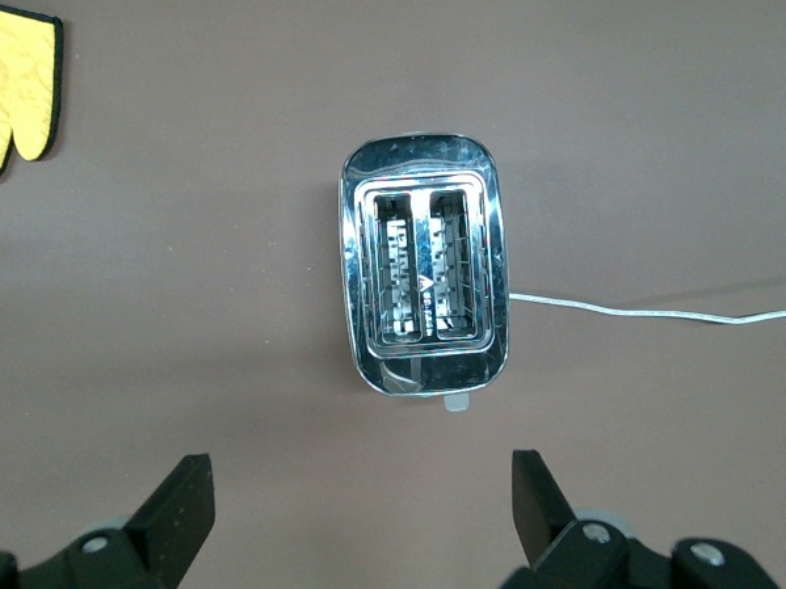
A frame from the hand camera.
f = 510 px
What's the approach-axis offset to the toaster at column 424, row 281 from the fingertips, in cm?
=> 32.0 centimeters
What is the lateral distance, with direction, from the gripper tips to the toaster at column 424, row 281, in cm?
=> right: 4.0 centimeters
